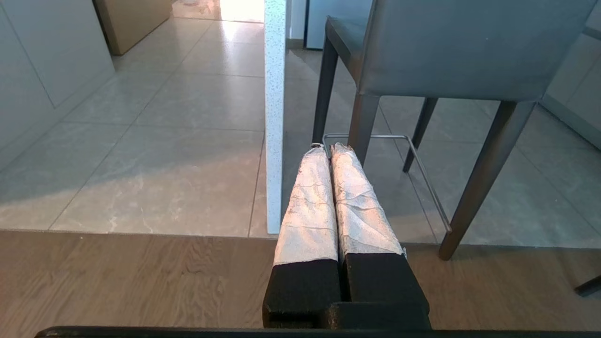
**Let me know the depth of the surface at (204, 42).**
approximately 234.4 cm

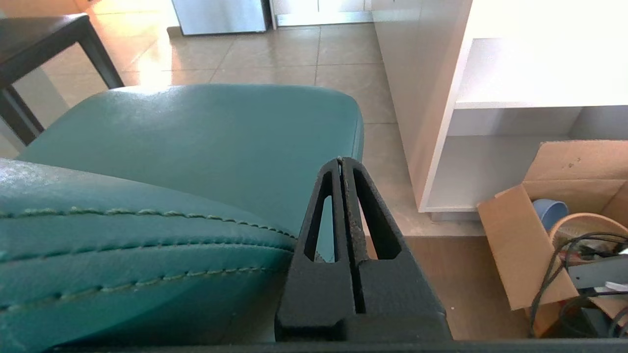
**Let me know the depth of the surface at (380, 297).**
approximately 6.9 cm

